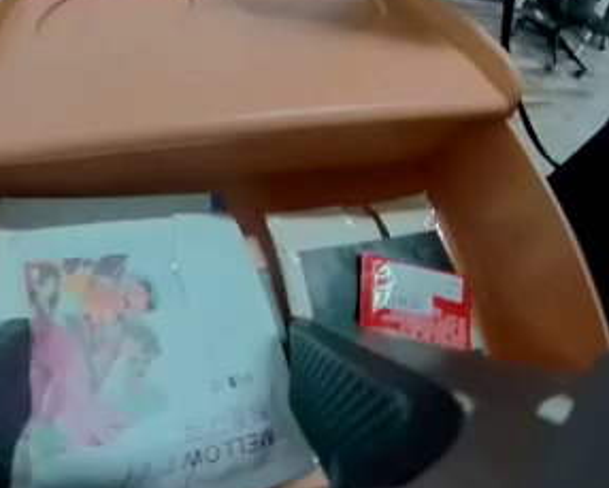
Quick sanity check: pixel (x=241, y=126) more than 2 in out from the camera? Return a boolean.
true

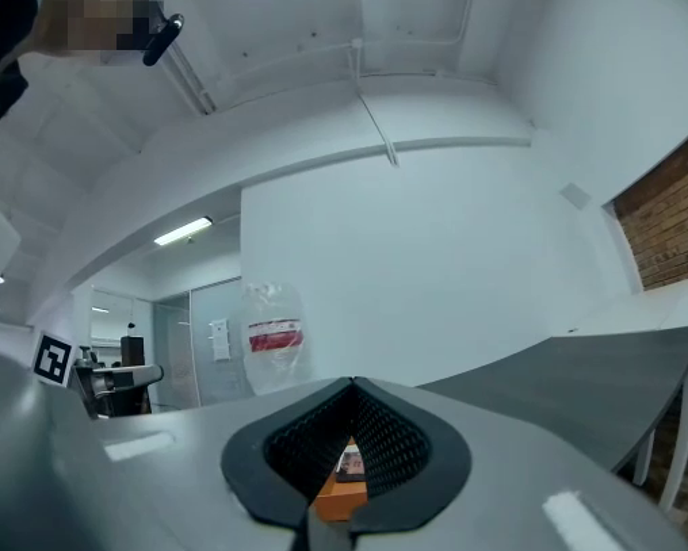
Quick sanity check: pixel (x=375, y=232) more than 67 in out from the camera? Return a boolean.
false

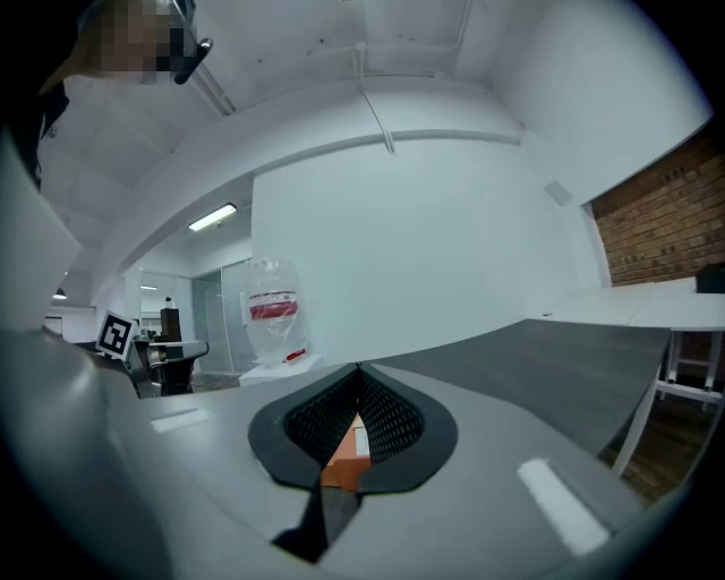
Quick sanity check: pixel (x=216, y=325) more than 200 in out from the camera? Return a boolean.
false

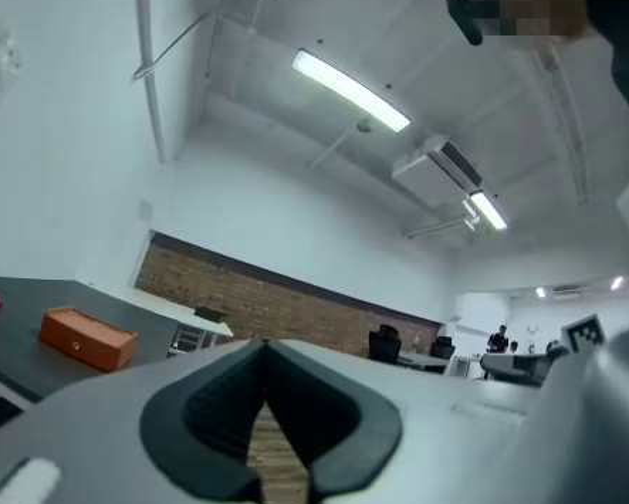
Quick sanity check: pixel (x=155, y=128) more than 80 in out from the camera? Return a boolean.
false

